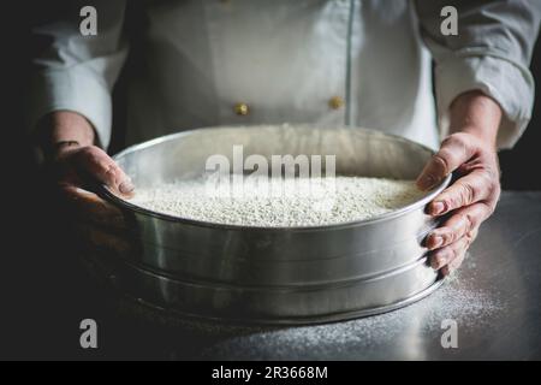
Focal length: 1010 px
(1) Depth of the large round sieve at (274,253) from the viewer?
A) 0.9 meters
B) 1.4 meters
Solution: A) 0.9 meters
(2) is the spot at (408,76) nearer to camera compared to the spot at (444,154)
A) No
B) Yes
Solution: A) No
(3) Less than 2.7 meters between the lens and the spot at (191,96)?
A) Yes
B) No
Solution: A) Yes
